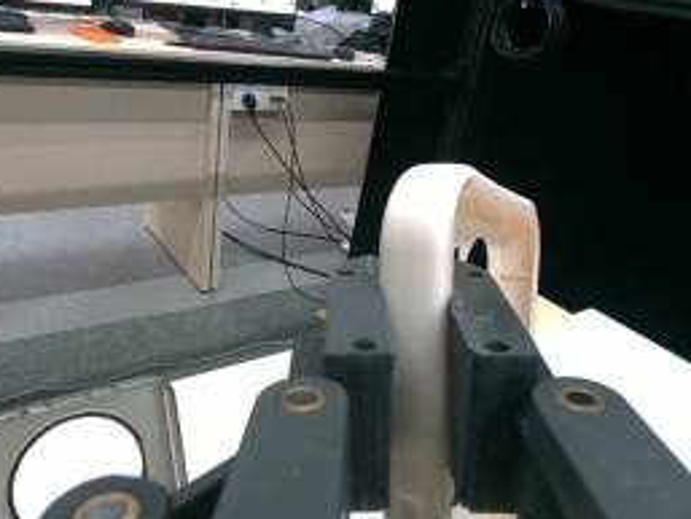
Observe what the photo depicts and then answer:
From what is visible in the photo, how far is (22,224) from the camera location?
2158mm

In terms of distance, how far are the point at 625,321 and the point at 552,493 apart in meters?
1.345

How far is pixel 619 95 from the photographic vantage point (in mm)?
1218

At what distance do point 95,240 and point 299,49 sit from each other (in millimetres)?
1013

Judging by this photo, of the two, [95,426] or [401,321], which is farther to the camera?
[95,426]

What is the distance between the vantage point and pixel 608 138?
1249 mm

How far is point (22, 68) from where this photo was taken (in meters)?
0.973

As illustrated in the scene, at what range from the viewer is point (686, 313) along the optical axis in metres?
1.161

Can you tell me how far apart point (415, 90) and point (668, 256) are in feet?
2.298

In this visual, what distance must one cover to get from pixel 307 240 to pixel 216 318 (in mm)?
640

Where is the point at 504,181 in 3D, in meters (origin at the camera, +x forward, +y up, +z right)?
(1.467, 0.196, 0.400)

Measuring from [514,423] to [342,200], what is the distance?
77.11 inches

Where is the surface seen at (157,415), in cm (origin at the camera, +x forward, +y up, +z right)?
(24.5, -6.5, -7.9)

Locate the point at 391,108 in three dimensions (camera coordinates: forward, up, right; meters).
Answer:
(1.493, 0.384, 0.117)

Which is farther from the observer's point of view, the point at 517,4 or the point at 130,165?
the point at 130,165

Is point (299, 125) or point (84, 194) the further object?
point (299, 125)

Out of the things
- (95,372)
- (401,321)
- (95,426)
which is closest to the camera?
(401,321)

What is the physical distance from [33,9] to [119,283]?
2.691ft

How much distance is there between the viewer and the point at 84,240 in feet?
6.967

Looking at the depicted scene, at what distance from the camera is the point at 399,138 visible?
1535 mm

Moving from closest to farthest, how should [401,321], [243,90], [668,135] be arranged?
[401,321] → [668,135] → [243,90]

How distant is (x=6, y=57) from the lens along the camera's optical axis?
0.949 meters

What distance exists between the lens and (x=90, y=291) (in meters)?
1.816
